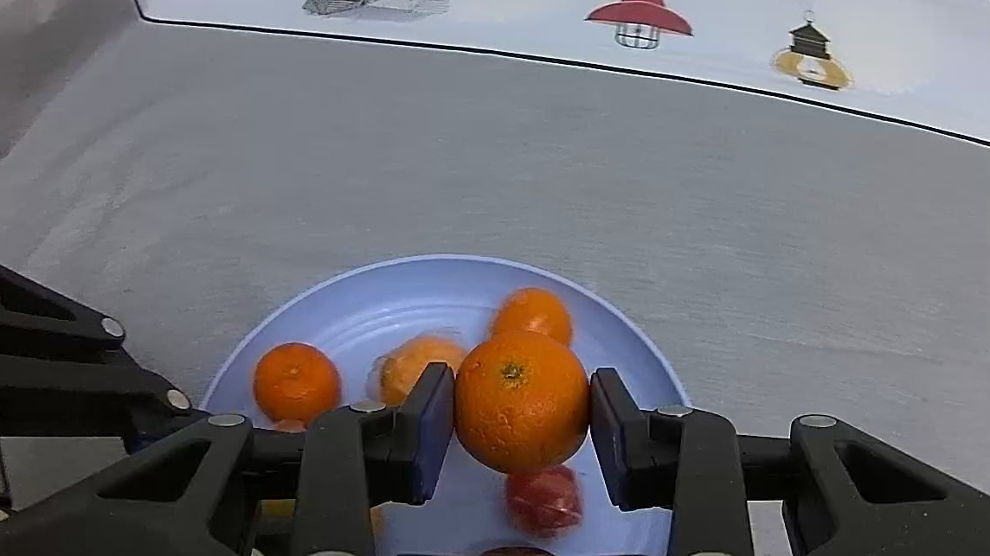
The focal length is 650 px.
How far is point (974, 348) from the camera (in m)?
0.281
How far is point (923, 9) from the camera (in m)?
0.449
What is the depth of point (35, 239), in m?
0.323
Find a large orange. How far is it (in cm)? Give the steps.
Position in the image: (523, 398)
Endpoints: (518, 476), (525, 330)
Size in pixels = sqrt((525 - 518)**2 + (476 - 330)**2) = 146 px
Physical size ~ 3.4 cm
Distance from the camera = focal length * physical size / size in pixels = 650 * 3.4 / 146 = 15.1 cm
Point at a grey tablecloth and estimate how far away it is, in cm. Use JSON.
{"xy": [877, 300], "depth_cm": 30.6}
